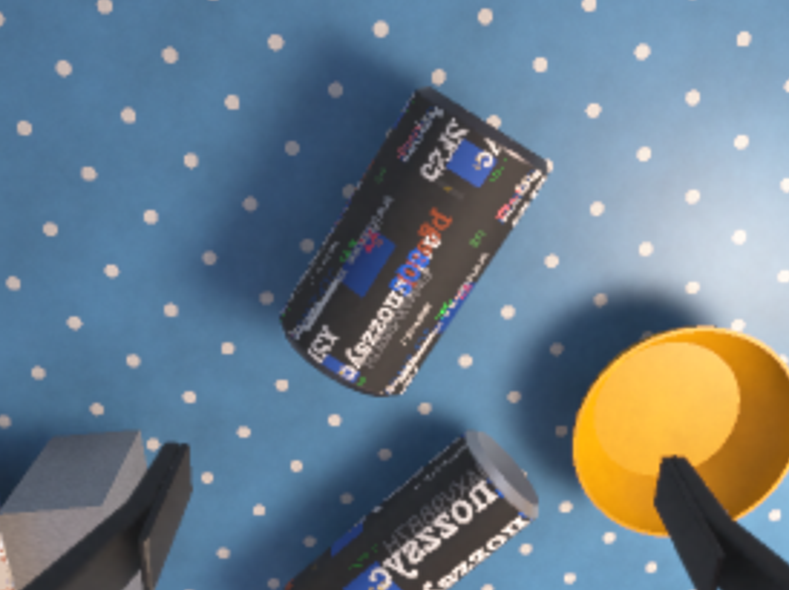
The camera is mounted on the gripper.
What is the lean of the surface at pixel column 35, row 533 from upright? 90°
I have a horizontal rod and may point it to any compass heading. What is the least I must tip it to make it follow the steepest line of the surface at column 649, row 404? 0°
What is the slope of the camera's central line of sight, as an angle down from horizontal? 72°
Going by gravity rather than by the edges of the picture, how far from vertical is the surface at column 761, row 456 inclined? 30°
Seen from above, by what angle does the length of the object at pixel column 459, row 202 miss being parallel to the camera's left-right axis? 58°
